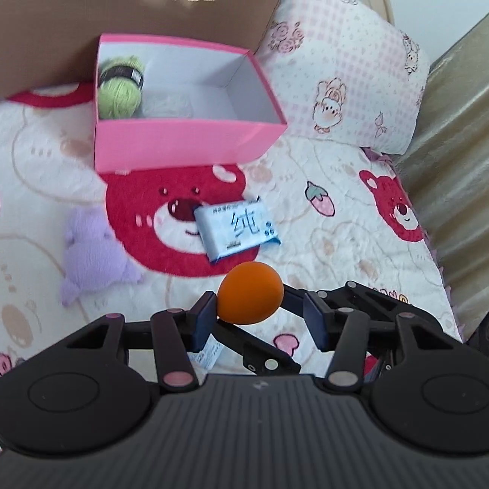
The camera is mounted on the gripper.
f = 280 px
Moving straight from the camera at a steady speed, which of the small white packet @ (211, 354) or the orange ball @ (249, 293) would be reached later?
The small white packet
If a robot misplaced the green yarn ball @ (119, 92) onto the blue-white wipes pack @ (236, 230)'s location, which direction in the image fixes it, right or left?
Left
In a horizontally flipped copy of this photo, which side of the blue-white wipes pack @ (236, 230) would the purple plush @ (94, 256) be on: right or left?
Right
